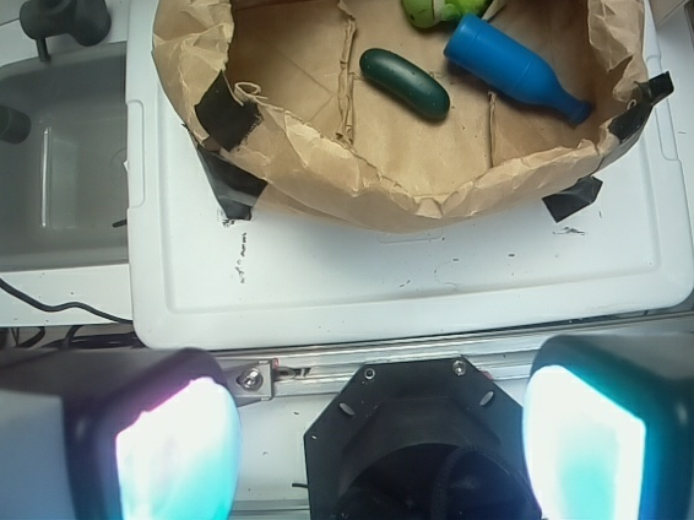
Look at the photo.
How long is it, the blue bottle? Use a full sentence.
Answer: In the real world, the longest dimension of the blue bottle is about 0.114 m.
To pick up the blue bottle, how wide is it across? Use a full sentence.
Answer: From the image, the width of the blue bottle is estimated at 0.033 m.
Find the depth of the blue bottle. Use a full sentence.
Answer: The blue bottle sits 0.277 m from the camera.
